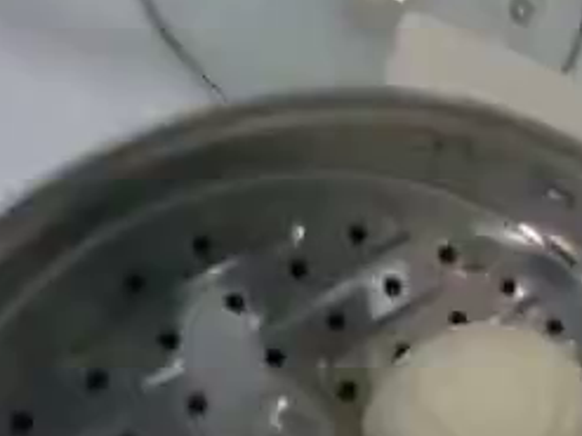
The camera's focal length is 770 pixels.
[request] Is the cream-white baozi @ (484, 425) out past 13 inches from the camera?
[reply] Nope.
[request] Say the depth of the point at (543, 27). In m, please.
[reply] 0.473 meters.
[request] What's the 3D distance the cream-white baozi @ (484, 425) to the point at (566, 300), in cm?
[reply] 11.5 centimeters.
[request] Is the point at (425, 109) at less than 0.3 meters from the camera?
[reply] Yep.
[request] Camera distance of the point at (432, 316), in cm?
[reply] 27.9 centimeters.
